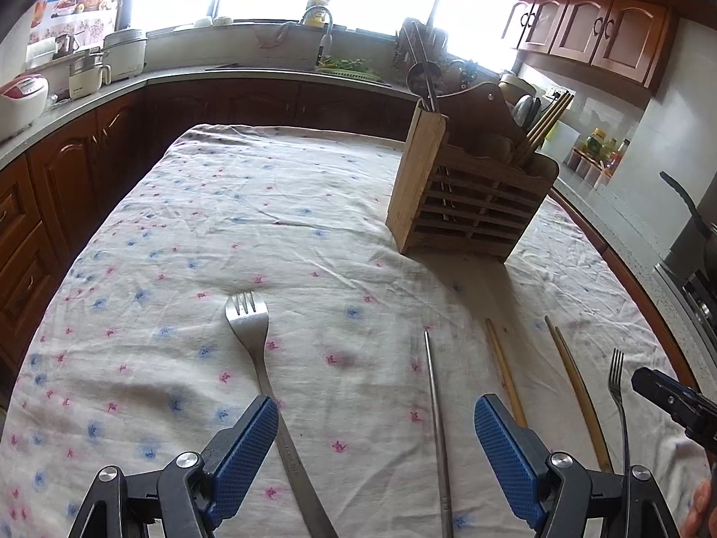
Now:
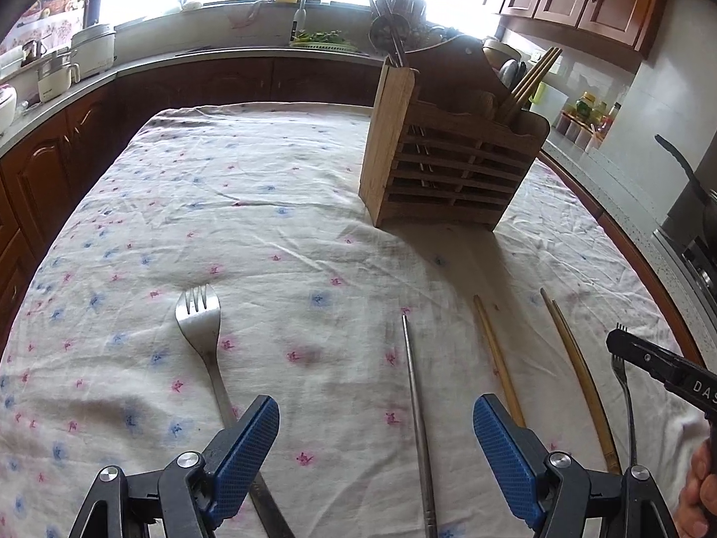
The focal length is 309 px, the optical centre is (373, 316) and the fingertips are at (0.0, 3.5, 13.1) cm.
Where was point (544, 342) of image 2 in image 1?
[547, 362]
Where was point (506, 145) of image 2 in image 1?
[519, 185]
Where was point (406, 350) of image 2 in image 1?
[427, 361]
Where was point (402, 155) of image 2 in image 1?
[429, 191]
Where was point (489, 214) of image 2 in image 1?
[501, 247]
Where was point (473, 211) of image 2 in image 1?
[487, 244]
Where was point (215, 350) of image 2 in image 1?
[263, 349]
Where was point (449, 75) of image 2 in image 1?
[473, 120]
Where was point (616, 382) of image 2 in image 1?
[612, 402]
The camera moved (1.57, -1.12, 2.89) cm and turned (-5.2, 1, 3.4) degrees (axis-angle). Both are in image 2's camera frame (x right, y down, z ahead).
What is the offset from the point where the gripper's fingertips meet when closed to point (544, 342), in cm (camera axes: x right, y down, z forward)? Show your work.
Match in image 1: (547, 362)
Lens distortion: too large to triangulate
Estimated depth ~ 22.5 cm
Right of the camera ~ 14.1 cm
Down from the camera ~ 2.1 cm
From the fingertips = (right, down, depth) - fingertips = (14.1, 2.1, 22.5) - (0.0, 3.5, 13.1) = (14.1, -1.4, 9.4) cm
Would closing now pinch that exact spot? no
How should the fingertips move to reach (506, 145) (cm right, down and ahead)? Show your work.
Match in image 1: (519, 185)
Lens distortion: too large to triangulate
Estimated depth ~ 21.7 cm
Right of the camera ~ 11.4 cm
Down from the camera ~ -14.7 cm
From the fingertips = (right, down, depth) - fingertips = (11.4, -14.7, 21.7) - (0.0, 3.5, 13.1) = (11.4, -18.2, 8.6) cm
Would closing now pinch that exact spot? no
